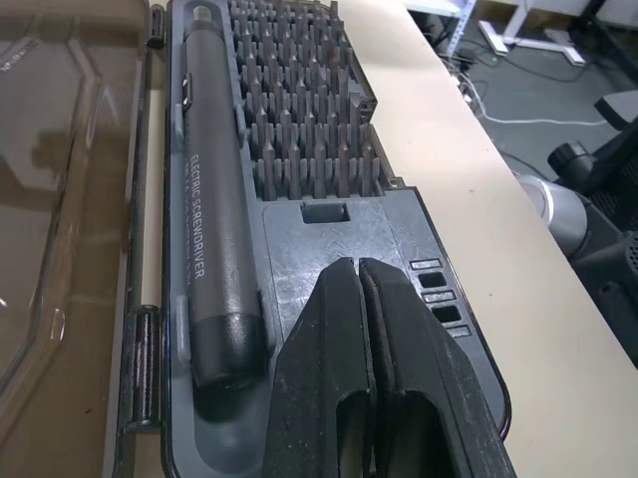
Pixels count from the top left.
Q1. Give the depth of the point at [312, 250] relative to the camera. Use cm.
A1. 11.3 centimeters

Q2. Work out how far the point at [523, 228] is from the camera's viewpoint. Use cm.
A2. 15.2 centimeters

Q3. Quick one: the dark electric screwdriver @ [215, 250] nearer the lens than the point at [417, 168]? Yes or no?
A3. yes

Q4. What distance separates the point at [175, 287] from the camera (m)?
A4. 0.099 meters

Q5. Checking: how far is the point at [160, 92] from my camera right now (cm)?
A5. 15.1 centimeters

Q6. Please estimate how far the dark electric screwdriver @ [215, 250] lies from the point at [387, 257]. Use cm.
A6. 4.9 centimeters

